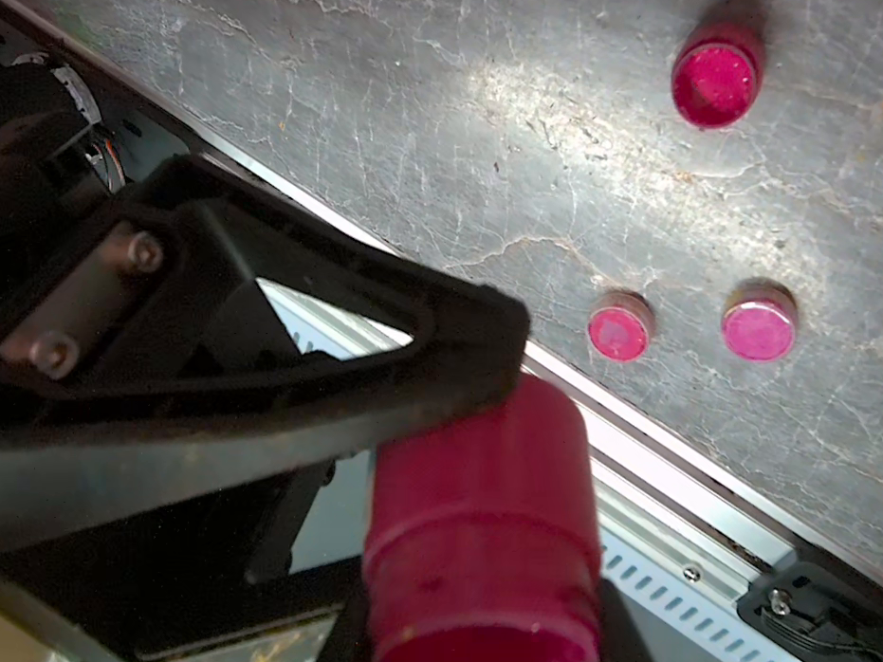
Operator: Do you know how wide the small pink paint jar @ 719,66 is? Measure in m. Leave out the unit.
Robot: 0.031
